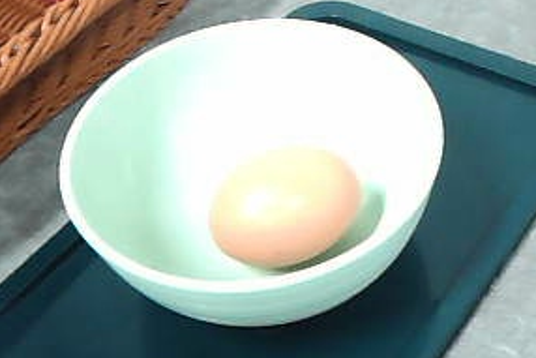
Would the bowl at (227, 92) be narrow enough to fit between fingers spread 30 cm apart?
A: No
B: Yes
B: Yes
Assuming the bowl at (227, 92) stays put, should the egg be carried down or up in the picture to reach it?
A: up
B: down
A: up
